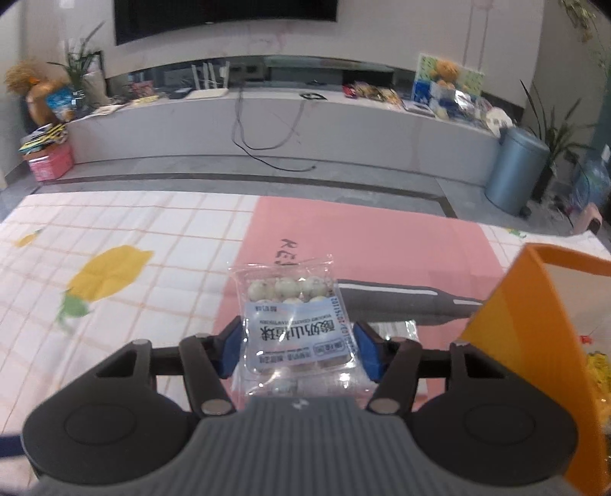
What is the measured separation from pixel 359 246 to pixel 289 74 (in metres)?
1.43

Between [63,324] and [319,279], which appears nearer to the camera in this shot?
[319,279]

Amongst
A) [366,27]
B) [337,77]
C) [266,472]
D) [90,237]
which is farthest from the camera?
[337,77]

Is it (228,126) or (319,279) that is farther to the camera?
(228,126)

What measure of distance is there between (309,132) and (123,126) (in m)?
1.05

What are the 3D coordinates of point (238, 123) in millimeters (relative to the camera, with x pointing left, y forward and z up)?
(307, 1249, 645)

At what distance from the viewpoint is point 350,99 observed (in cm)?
121.8

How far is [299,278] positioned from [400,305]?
12.7 cm

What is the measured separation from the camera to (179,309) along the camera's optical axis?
0.23 meters

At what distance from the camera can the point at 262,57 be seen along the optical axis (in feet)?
4.07

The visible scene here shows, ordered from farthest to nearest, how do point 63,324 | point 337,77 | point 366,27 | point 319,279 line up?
point 337,77 → point 366,27 → point 63,324 → point 319,279

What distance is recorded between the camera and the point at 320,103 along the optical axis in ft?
3.80

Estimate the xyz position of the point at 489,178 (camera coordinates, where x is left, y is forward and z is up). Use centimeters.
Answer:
(-99.3, 124.7, 42.1)

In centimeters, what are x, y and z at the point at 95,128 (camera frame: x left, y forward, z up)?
(124.1, 124.5, 77.4)

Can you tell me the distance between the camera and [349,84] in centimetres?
134.6

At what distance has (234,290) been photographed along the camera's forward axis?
0.802 feet

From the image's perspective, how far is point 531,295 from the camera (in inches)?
4.67

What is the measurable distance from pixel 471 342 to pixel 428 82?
152.3 centimetres

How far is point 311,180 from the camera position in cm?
123.6

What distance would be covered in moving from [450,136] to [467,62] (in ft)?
1.71

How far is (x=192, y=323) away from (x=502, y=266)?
33.7cm

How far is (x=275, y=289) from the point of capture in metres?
0.14
